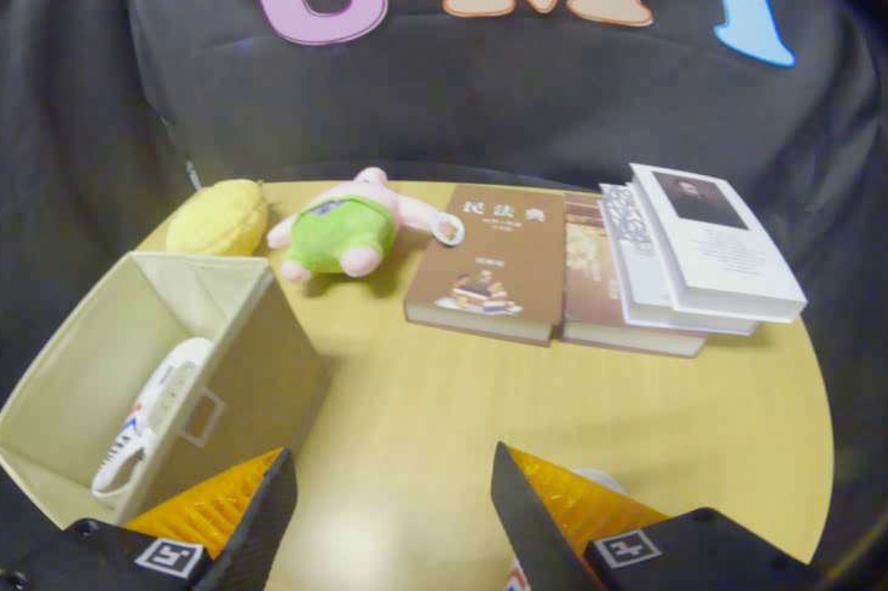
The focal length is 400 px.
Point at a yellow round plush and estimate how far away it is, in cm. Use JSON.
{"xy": [219, 221], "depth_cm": 51.9}
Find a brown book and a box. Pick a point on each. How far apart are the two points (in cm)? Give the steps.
Brown book: at (488, 282), depth ≈ 42.6 cm
Box: at (171, 297), depth ≈ 37.3 cm
Difference in the image plane ≈ 33.9 cm
Depth difference = 42.6 - 37.3 = 5.3 cm
Distance = √(difference in the image plane² + depth difference²) = √(33.9² + 5.3²) = 34.3 cm
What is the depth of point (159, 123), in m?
0.758
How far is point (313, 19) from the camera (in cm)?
55.9
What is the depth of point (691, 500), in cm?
23.7
